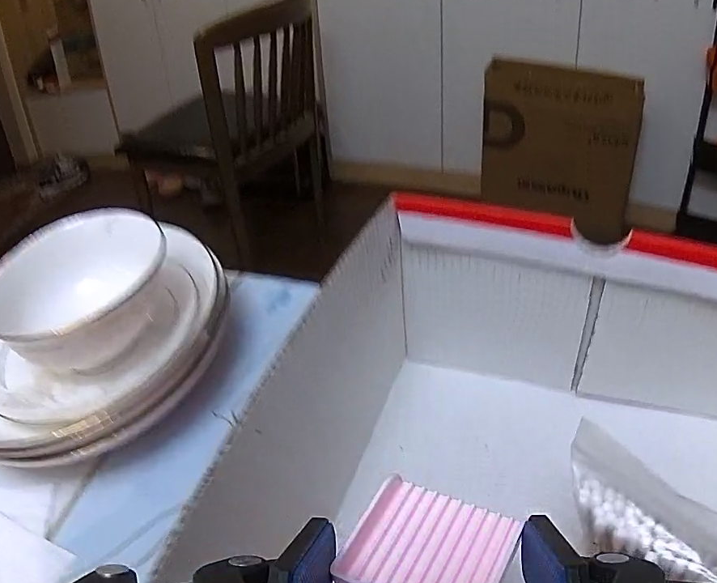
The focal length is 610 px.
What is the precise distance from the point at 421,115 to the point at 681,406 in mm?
1740

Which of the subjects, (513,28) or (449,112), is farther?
(449,112)

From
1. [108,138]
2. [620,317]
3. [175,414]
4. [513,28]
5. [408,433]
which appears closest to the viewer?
[620,317]

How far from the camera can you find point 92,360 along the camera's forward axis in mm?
307

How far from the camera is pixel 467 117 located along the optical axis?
185.4 centimetres

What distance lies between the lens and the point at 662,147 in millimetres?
1618

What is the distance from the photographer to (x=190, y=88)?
7.144 feet

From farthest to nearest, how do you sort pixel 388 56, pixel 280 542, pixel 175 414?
pixel 388 56, pixel 175 414, pixel 280 542

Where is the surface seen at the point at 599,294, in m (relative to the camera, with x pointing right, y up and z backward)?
(0.117, 0.001, -0.280)

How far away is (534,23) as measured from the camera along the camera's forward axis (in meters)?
1.586

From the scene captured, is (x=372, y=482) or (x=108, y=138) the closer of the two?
(x=372, y=482)

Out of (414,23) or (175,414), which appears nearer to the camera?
(175,414)

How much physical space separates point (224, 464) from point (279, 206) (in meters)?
1.918

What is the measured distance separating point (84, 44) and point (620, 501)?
272.3 cm

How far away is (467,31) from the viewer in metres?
1.684

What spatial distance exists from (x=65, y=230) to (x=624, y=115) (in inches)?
60.15

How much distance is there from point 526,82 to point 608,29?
0.983 ft

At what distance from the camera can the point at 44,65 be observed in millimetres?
2427

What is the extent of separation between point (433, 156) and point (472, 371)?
5.684 ft

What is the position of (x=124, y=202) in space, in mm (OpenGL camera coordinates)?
(-931, 376, -2276)

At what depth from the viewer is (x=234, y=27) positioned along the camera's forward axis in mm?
1238

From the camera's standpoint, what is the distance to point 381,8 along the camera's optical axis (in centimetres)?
174.6

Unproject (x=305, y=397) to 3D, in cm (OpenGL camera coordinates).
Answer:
(-2.0, -4.0, -22.7)
